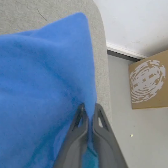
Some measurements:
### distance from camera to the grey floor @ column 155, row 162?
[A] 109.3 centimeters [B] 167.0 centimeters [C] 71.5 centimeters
C

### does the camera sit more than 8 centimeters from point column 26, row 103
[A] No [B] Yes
B

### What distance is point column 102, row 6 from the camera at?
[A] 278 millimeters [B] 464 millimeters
B

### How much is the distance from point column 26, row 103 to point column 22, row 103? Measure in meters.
0.004 meters

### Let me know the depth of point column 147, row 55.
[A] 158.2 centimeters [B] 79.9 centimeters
B

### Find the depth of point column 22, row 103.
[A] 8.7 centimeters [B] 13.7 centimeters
B

